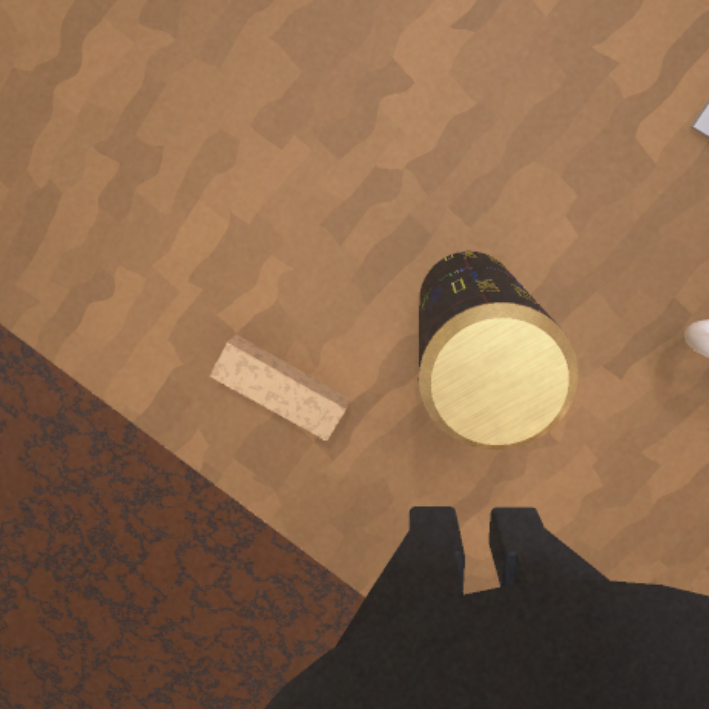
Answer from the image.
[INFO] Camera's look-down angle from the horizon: 71 degrees
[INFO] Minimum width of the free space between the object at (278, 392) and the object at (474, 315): 66 millimetres
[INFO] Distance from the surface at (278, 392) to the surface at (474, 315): 168 millimetres
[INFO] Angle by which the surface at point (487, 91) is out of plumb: 90 degrees
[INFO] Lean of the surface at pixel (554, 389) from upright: 90 degrees
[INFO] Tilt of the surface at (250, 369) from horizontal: 1 degree
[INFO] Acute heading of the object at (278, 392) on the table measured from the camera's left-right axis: 29 degrees
